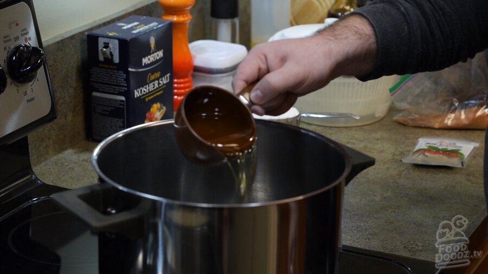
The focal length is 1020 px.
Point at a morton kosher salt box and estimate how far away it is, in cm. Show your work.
Pixel: (128, 76)
Edges: (107, 136), (147, 17)
Span in pixels = √((147 - 107)² + (136 - 17)²) = 126 px
Real span ≈ 18.3 cm
Depth = focal length × real span / span in pixels = 1020 × 18.3 / 126 = 148.1 cm
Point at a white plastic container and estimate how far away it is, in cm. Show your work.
Pixel: (343, 91)
Edges: (273, 36), (380, 119)
Span in pixels = √((380 - 273)² + (119 - 36)²) = 135 px
Real span ≈ 22.2 cm
Depth = focal length × real span / span in pixels = 1020 × 22.2 / 135 = 167.7 cm
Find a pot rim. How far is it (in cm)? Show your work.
Pixel: (217, 206)
Edges: (91, 164), (347, 173)
Span in pixels = √((347 - 91)² + (173 - 164)²) = 256 px
Real span ≈ 27.5 cm
Depth = focal length × real span / span in pixels = 1020 × 27.5 / 256 = 109.6 cm
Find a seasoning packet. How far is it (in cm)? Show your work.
Pixel: (441, 152)
Edges: (401, 160), (479, 144)
Span in pixels = √((479 - 401)² + (160 - 144)²) = 80 px
Real span ≈ 11.9 cm
Depth = focal length × real span / span in pixels = 1020 × 11.9 / 80 = 151.7 cm
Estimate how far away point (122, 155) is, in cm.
117.4
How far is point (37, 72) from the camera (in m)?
1.279
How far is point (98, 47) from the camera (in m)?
1.455
